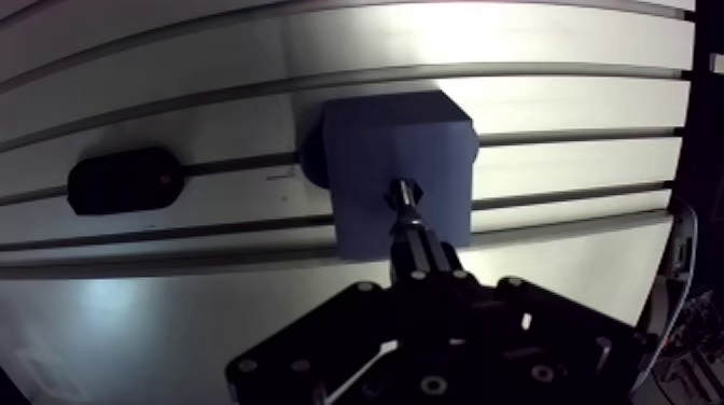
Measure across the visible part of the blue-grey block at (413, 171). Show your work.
Physical size: about 7.4 cm
Edge pixels: (328, 183), (471, 163)
Apparent size = sqrt((471 - 328)^2 + (183 - 163)^2) = 144 px
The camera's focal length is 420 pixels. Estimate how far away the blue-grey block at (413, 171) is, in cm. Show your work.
Depth = focal length * physical size / apparent size = 420 * 7.4 / 144 = 21.6 cm
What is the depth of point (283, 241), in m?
0.311
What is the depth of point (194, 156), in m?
0.275
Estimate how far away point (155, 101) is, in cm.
25.6
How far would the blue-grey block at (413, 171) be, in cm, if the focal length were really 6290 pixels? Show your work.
Depth = focal length * physical size / apparent size = 6290 * 7.4 / 144 = 323.2 cm
